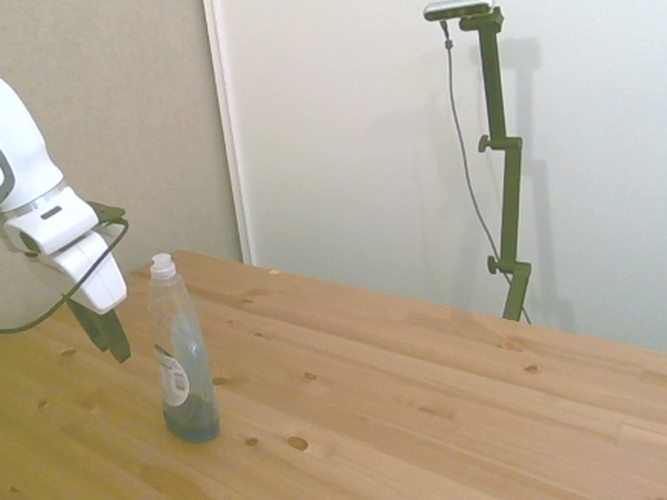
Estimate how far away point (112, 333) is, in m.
0.659
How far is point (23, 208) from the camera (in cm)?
59.9
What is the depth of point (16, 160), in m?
0.587
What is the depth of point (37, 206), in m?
0.603
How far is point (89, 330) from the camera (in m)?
0.728
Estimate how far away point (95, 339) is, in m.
0.734
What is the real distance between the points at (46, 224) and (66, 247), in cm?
2.9
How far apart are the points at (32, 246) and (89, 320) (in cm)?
17.4
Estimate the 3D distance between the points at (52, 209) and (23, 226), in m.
0.032
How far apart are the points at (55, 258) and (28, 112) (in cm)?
15.4
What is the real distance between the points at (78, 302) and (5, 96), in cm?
26.5
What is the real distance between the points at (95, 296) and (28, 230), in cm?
9.1
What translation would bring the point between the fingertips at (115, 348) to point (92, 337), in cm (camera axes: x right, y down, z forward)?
-3.2, -0.8, 1.7
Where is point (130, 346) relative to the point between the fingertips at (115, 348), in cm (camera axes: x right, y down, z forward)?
2.6, -1.1, -3.5
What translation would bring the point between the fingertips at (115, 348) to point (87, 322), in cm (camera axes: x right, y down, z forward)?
-3.6, -2.8, 1.2
